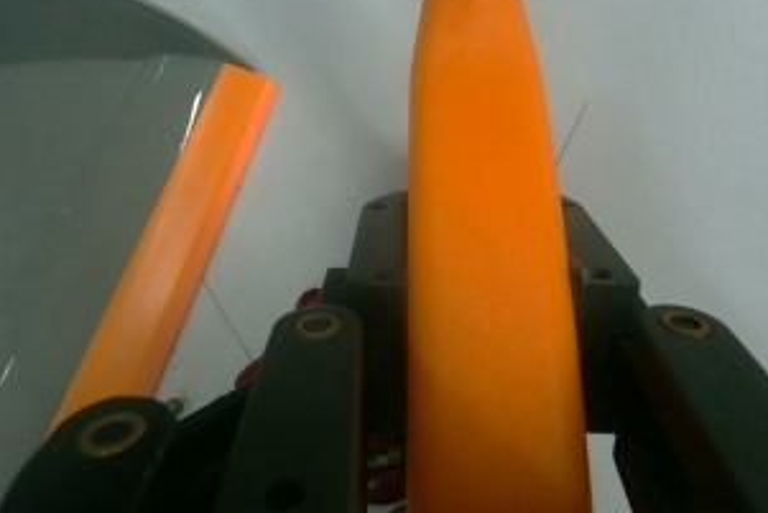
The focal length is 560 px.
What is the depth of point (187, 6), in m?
0.179
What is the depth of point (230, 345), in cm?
13.8
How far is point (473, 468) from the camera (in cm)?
6.7
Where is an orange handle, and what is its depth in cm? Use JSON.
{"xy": [496, 404], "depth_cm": 6.9}
